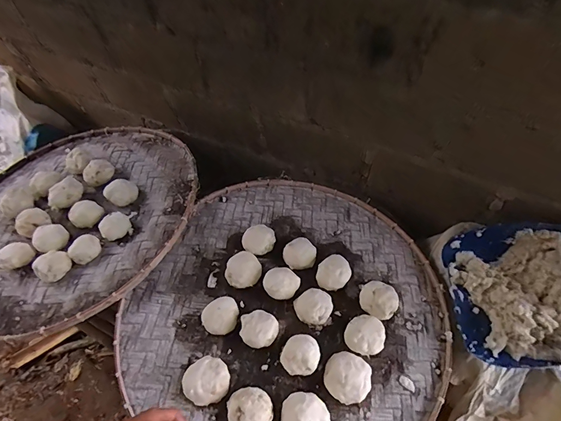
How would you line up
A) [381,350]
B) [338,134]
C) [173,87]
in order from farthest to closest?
[173,87], [338,134], [381,350]

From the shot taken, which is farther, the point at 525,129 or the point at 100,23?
the point at 100,23

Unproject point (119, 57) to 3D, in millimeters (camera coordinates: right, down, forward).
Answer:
(-487, -462, 1053)

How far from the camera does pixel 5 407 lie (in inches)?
47.73

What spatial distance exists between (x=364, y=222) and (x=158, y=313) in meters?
0.557

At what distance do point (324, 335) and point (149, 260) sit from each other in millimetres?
432

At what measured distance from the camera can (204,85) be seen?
0.993m

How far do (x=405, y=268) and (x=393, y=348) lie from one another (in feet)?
0.666

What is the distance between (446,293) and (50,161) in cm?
120.4

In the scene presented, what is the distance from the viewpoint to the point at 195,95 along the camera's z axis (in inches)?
40.71

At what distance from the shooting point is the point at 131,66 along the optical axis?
1.055 m

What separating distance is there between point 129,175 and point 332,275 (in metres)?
0.663

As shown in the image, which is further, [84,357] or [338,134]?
[84,357]

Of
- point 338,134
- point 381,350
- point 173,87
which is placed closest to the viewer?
point 381,350

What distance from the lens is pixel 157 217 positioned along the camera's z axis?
906 mm

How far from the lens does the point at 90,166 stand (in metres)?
0.957

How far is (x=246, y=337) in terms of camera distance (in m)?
0.700

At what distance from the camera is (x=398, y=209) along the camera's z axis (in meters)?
1.000

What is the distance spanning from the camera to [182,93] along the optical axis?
1.045 meters

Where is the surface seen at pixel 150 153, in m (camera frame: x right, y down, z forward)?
(-0.399, -0.175, 1.070)

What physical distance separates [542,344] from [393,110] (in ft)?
1.883

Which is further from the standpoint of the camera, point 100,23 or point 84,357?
point 84,357

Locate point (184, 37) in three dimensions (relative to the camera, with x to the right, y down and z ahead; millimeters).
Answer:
(-236, -427, 861)
